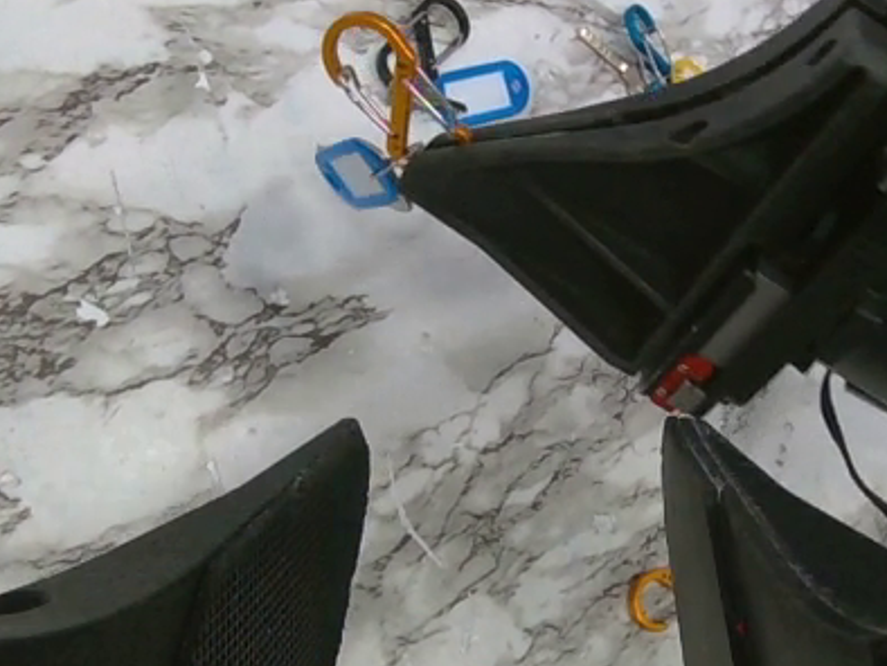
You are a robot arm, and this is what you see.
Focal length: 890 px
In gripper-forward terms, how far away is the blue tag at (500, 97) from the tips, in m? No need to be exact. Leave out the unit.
0.22

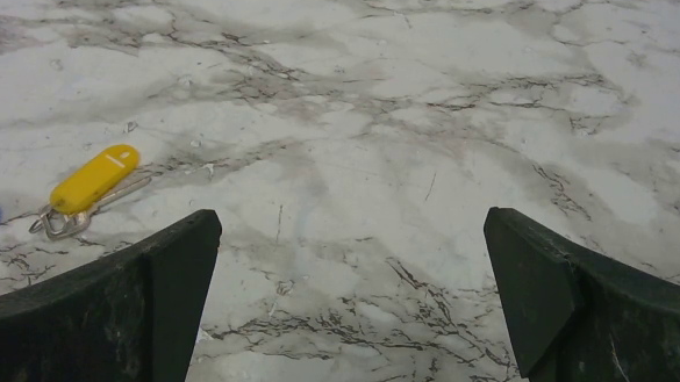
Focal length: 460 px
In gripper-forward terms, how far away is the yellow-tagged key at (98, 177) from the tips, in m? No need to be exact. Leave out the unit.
0.07

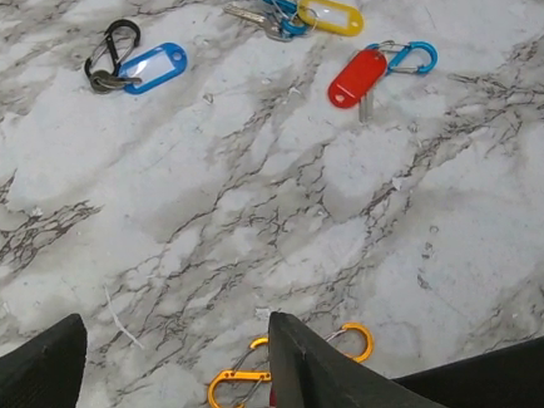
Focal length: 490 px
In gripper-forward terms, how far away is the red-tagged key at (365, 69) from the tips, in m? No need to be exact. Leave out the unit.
0.23

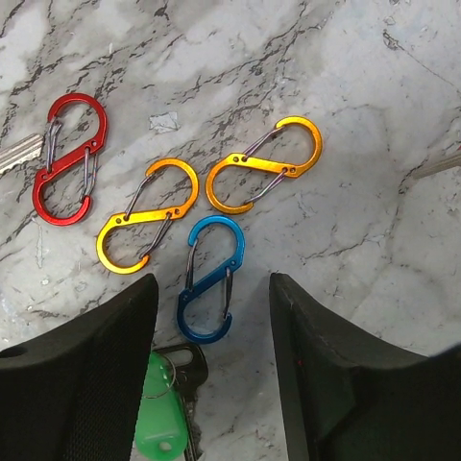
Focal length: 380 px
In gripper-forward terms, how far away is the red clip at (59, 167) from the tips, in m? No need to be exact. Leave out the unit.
0.03

